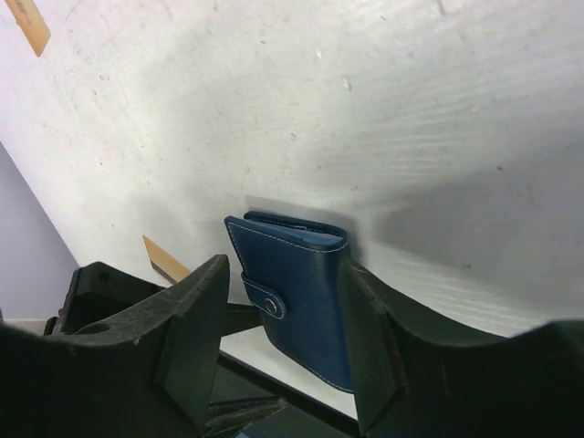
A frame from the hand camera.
- How far left or right of the fingertips is the card holder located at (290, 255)?
- 0.3 centimeters right
- What's the approach-axis offset to the card holder from the fingertips?
- 1.7 centimeters
